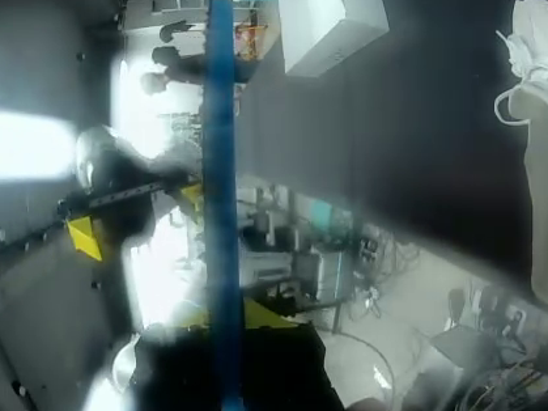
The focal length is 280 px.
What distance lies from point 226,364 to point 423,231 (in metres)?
0.445

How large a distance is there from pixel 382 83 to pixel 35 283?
3747 mm

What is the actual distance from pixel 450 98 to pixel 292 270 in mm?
1896

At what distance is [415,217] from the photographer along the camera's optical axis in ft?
1.458

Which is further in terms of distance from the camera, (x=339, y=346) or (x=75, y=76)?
(x=75, y=76)

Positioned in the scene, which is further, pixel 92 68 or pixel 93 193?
pixel 92 68

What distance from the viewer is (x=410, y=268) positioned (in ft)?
4.743

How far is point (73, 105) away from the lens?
10.672 feet

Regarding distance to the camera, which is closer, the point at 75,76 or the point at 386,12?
the point at 386,12

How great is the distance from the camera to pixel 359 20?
398 millimetres

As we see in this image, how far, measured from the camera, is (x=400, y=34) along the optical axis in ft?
1.282

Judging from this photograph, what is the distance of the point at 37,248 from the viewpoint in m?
2.408

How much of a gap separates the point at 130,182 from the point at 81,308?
4485 millimetres

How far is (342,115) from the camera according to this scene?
0.663 m

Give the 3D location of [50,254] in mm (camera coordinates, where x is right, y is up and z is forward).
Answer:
(-2856, -674, 2669)

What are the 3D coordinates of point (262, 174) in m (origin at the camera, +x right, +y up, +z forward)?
(-0.071, 0.186, 1.670)

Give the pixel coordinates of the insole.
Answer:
(216, 170)

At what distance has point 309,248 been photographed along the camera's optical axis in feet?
6.861
